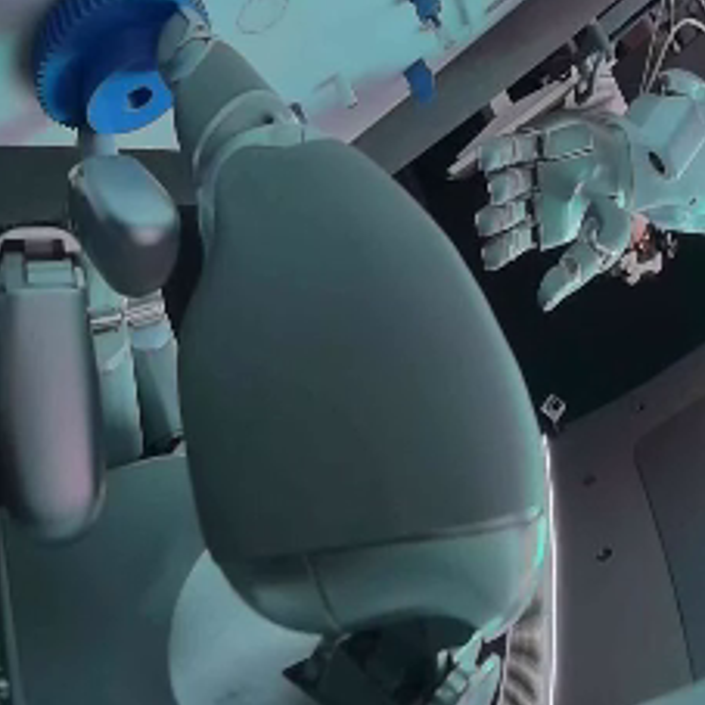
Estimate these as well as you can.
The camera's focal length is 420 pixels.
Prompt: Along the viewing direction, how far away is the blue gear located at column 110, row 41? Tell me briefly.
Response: 86 millimeters from the camera.

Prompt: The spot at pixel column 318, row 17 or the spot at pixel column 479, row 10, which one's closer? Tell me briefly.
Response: Should be the spot at pixel column 318, row 17.

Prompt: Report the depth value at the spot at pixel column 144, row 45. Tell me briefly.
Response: Roughly 90 millimeters.

